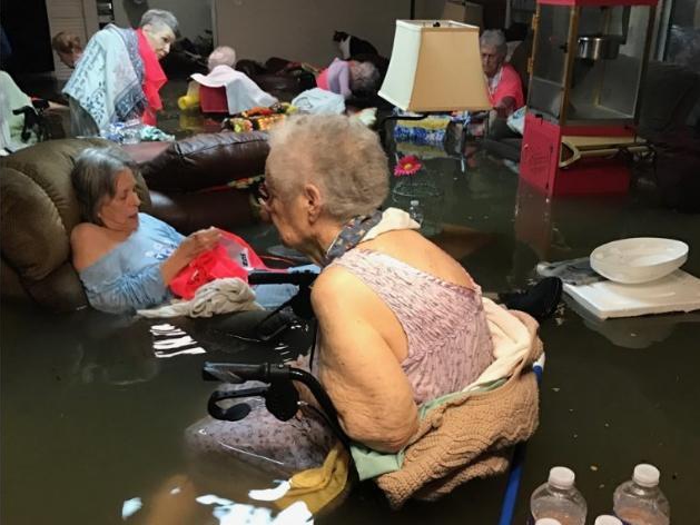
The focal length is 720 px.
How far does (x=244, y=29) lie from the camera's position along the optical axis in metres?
7.17

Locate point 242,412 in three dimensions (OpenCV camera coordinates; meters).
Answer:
(-0.24, 0.33, 1.61)

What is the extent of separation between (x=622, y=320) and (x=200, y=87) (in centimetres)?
408

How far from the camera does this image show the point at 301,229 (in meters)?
1.52

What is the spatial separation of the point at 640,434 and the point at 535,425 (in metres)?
0.49

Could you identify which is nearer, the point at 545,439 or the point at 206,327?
the point at 545,439

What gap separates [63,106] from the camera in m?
5.11

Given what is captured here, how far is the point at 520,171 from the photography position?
411 cm

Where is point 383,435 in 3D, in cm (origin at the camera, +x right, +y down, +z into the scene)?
(6, 32, 134)

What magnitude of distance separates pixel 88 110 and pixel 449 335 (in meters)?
2.92

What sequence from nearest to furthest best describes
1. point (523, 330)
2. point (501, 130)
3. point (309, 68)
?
point (523, 330) < point (501, 130) < point (309, 68)

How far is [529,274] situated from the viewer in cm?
287

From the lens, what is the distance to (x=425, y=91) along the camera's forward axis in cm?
271

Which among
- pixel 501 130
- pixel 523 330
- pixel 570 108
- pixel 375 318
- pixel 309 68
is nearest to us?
pixel 375 318

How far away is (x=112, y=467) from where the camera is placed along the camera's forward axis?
1.77 m

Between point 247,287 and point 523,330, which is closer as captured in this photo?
point 523,330

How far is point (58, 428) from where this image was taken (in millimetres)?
1920

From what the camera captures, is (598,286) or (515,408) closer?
(515,408)

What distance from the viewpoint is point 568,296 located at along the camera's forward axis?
8.70 ft

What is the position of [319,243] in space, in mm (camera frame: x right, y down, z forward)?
(-64, -41, 1530)

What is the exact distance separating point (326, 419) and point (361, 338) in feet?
1.00

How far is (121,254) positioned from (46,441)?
0.68 m

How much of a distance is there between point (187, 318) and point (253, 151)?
94 centimetres
